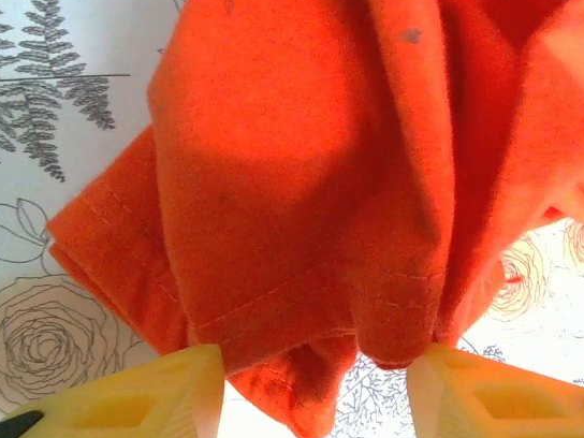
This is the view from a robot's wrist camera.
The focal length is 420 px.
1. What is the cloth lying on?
A white surface with plant drawings
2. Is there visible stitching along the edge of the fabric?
Yes, there is
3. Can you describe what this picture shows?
A crumpled red-orange piece of fabric with stitched hems lies on a white surface printed with flowers and ferns, with two yellowish gripper fingers at the bottom.
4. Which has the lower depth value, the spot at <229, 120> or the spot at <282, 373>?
the spot at <229, 120>
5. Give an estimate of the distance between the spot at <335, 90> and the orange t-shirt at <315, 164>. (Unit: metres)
0.015 metres
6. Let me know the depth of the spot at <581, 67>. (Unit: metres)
0.080 metres
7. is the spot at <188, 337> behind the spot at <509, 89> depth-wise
yep
